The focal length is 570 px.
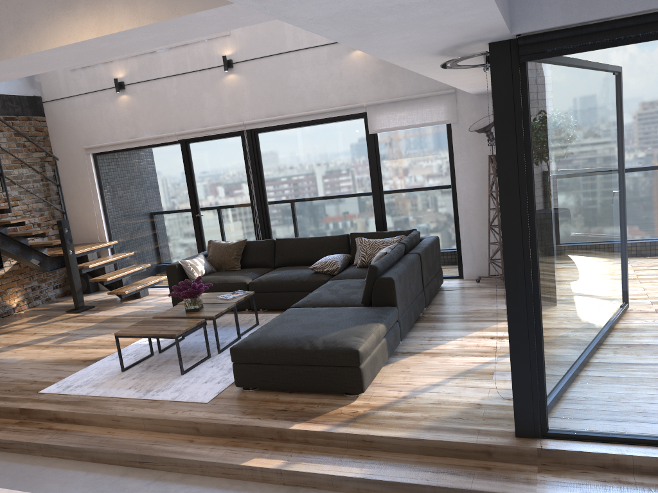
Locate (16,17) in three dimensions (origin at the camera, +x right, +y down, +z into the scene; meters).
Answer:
(-1.39, -1.06, 2.53)

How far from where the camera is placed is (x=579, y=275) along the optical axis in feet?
9.29

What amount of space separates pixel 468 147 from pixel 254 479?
4373 millimetres

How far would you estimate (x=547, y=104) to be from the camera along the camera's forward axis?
107 inches

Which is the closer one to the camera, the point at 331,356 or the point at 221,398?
the point at 331,356

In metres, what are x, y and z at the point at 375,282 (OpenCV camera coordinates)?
(0.38, 0.23, 4.68)

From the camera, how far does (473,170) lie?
6345 mm

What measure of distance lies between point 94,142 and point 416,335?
5727 mm

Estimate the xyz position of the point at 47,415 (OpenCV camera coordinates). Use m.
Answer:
(-2.11, 1.20, 4.27)

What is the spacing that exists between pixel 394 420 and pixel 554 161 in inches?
68.9

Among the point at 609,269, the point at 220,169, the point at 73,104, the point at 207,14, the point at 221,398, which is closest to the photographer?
the point at 207,14

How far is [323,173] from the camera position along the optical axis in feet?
23.3

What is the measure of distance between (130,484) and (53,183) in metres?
5.05

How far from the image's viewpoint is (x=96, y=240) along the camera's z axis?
8534 mm

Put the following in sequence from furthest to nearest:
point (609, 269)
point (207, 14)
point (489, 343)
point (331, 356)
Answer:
point (489, 343)
point (331, 356)
point (609, 269)
point (207, 14)

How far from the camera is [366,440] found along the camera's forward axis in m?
3.32

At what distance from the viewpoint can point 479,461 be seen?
3080 millimetres

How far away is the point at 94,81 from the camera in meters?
7.95

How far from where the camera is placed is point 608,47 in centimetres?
250

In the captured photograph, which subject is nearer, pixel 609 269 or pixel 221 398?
pixel 609 269

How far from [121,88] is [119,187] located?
1.40 metres

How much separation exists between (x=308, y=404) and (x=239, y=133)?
4.51 metres

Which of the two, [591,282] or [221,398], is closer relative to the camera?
[591,282]
